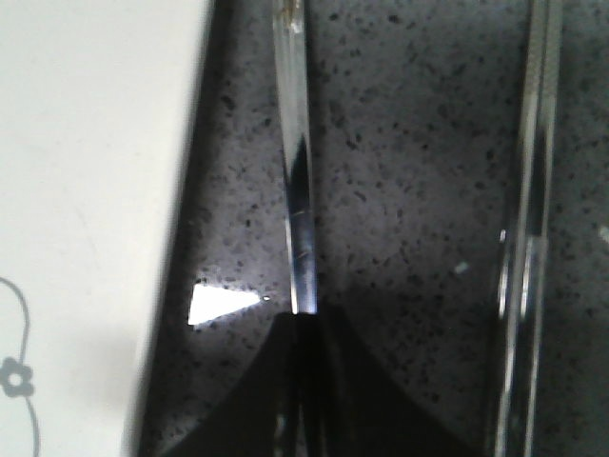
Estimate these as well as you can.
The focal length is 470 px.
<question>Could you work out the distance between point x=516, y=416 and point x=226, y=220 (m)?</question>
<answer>I'd say 0.091 m.</answer>
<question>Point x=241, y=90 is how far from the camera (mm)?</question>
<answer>Roughly 127 mm.</answer>
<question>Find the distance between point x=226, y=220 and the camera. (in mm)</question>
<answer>Roughly 128 mm from the viewpoint.</answer>
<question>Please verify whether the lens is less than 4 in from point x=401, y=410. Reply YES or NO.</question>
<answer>YES</answer>
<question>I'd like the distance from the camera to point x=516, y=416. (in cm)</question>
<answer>I'd estimate 12.2 cm.</answer>
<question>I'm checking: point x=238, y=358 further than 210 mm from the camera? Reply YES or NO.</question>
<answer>NO</answer>
